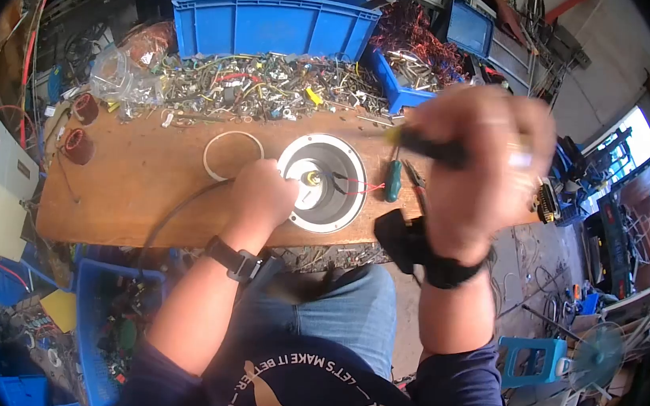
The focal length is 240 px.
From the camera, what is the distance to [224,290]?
0.809 ft

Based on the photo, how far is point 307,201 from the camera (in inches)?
16.15

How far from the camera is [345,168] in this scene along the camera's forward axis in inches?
15.01

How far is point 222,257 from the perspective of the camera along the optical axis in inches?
9.46

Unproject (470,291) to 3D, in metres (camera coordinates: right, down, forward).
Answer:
(0.129, 0.078, 0.179)

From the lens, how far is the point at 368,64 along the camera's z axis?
0.561m

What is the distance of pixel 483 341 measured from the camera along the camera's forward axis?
201 millimetres

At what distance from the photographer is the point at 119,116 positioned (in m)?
0.352

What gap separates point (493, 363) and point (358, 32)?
0.678 meters

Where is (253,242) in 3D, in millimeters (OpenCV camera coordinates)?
(-79, 44, 259)

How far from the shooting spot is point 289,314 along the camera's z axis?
48.7 centimetres

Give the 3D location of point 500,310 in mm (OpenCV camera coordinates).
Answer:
(1241, 753, 1268)

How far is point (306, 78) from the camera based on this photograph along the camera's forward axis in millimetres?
499
